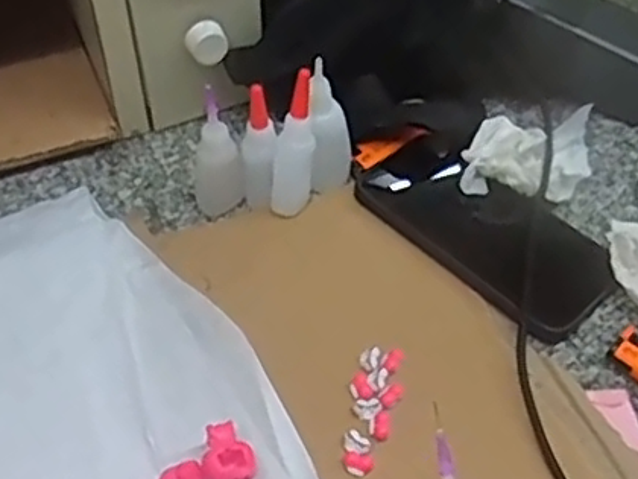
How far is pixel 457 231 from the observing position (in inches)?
22.48

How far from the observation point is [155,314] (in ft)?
1.57

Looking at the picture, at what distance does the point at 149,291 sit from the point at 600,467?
10.30 inches

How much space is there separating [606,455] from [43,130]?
1.331 ft

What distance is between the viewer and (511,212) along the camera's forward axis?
0.55 meters

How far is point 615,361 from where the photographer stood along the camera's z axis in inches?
18.78

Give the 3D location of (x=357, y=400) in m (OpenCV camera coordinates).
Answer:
(0.021, 0.085, 0.450)

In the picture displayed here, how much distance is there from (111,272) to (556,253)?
276 mm

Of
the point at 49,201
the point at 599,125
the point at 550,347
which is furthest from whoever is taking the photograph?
the point at 599,125

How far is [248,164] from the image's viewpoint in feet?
1.74

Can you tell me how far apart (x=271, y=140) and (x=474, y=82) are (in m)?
0.18

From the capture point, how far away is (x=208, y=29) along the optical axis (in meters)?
0.54

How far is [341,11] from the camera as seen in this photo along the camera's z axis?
1.874 feet

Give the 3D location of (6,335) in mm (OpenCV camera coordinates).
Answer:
(-169, 52, 463)

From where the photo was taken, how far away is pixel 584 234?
1.798ft

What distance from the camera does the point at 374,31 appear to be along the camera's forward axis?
581mm

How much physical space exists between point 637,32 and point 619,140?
0.07 m

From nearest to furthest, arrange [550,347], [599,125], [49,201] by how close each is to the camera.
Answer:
[550,347], [49,201], [599,125]

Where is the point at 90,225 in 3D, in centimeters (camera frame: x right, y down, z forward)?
(-13.9, -0.8, 51.9)

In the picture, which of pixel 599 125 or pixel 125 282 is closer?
pixel 125 282

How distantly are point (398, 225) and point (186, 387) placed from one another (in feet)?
0.56

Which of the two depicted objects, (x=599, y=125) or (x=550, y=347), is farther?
(x=599, y=125)
